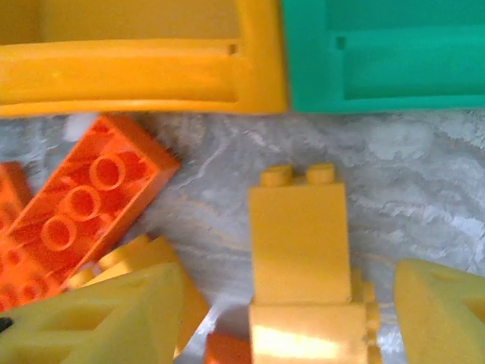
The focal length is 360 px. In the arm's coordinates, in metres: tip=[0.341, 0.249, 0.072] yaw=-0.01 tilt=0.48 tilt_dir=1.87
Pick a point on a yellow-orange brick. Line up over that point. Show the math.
Yellow-orange brick: at (299, 243)
Spot straight below the gripper: (299, 251)
Error right in the picture: about 0.000 m
Error up in the picture: about 0.003 m
Picture right, in the arm's axes = (cos(yaw), sin(yaw)) = (cos(-0.01), sin(-0.01)) = (1.000, -0.010)
Picture up, in the arm's axes = (-sin(yaw), cos(yaw)) = (0.010, 1.000)
Move = error right * picture right + error up * picture up = 0.000 * (1.000, -0.010) + 0.003 * (0.010, 1.000) = (0.000, 0.003) m
New position = tip + move = (0.341, 0.249) + (0.000, 0.003) = (0.341, 0.252) m
Length of the move = sqrt(0.000^2 + 0.003^2) = 0.003 m
Lined up already (within 0.02 m)? 0.003 < 0.02, so yes
